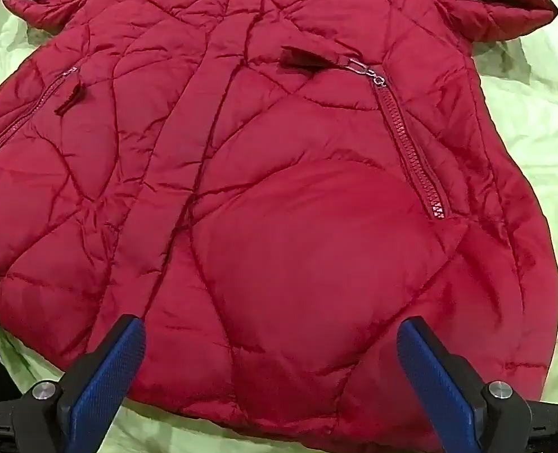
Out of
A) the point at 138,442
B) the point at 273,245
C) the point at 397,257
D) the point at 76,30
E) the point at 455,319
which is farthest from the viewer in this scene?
the point at 76,30

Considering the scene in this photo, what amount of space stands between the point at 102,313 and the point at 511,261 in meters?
0.223

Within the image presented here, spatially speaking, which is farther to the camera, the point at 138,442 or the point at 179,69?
the point at 179,69

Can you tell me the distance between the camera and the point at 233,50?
0.278m

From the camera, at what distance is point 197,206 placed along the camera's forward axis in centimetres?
21.5

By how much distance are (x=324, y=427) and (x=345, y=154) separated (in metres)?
0.160

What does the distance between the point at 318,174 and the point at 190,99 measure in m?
0.127

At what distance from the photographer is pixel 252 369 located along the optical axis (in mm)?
148

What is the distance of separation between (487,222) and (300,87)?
0.580 ft

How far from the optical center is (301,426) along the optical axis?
13.2 cm

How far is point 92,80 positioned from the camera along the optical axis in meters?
0.267

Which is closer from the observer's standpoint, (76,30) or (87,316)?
(87,316)

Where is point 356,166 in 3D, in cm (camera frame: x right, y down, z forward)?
(4.7, -3.6, 20.4)

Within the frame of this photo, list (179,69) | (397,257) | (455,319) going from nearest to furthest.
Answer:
(455,319) < (397,257) < (179,69)

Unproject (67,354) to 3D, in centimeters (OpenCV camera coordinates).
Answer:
(-13.1, 8.0, 17.5)

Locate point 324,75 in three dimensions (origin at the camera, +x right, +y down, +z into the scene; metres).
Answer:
(0.038, -0.122, 0.260)

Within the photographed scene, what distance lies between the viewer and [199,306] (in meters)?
0.176

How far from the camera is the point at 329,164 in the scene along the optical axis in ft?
0.681

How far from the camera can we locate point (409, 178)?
0.653 feet

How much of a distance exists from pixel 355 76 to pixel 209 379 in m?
0.240

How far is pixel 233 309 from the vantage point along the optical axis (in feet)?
0.536

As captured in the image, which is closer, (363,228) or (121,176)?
(363,228)

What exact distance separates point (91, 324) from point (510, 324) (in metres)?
0.220
